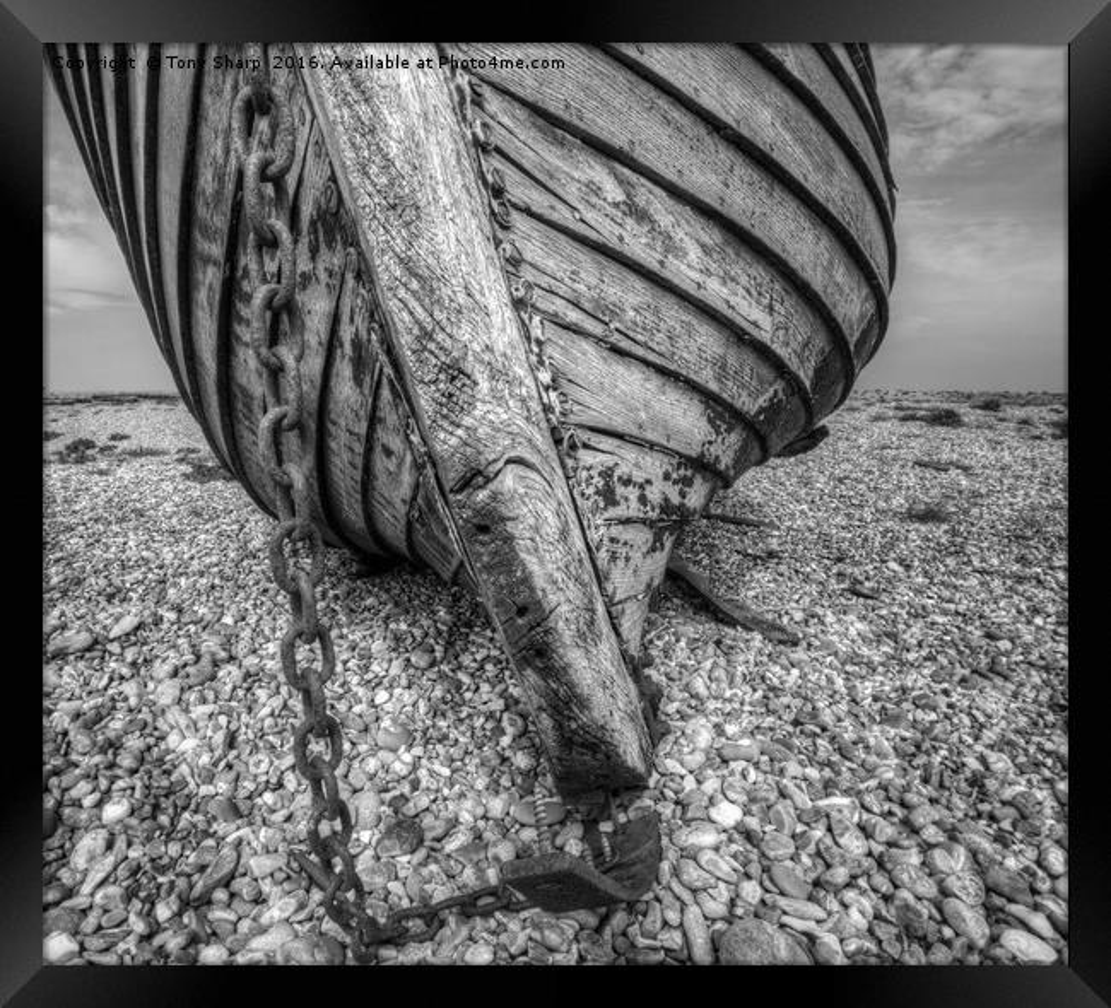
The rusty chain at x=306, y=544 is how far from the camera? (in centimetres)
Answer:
119.8
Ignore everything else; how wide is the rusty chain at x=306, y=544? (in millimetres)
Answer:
71
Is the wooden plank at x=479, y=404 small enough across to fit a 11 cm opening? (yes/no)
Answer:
No
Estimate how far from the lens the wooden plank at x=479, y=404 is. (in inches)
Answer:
51.6
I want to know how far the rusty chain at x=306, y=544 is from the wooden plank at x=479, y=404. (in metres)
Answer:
0.353
